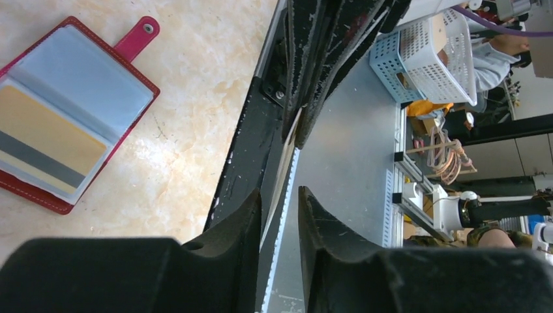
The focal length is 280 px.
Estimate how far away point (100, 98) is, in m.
0.269
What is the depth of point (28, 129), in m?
0.227
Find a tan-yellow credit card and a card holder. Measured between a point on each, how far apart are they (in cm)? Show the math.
Tan-yellow credit card: pixel (49, 148), depth ~ 23.5 cm
Card holder: pixel (77, 96), depth ~ 25.6 cm
Difference across the image ~ 4.9 cm
Depth difference = 25.6 - 23.5 = 2.1 cm
Total distance = sqrt(difference across the image**2 + depth difference**2) = sqrt(4.9**2 + 2.1**2) = 5.3 cm
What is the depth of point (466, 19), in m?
0.954
